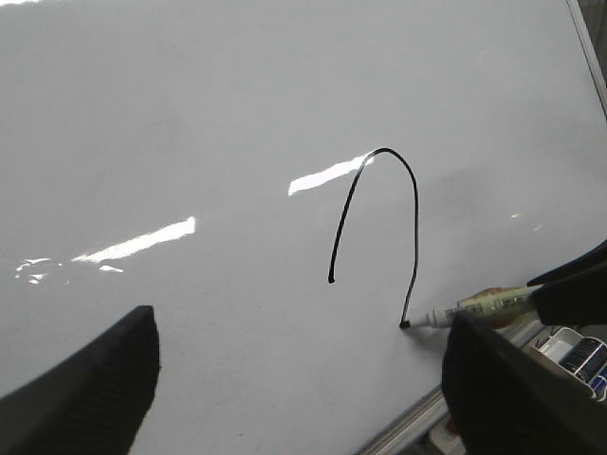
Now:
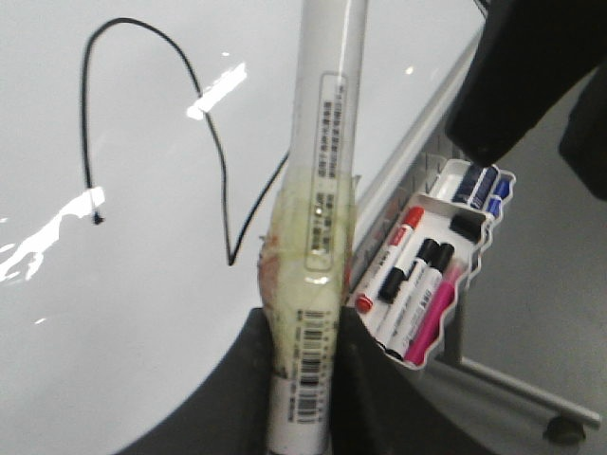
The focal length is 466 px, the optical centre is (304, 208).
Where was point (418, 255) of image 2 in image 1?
hidden
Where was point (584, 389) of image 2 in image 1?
out of view
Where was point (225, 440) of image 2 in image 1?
on the gripper
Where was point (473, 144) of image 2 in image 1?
moved
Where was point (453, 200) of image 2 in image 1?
[560, 363]
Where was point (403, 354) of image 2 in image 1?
out of view
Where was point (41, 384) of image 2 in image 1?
[268, 383]
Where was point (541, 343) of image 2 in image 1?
out of view
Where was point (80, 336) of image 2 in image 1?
[298, 360]
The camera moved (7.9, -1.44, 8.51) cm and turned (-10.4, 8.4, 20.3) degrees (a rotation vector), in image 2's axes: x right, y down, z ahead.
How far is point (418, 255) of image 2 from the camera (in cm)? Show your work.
Same point in image 1: hidden, so can't triangulate
Depth ≈ 48.6 cm
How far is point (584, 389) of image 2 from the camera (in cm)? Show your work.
Same point in image 1: out of view, so can't triangulate
Depth ≈ 113.5 cm
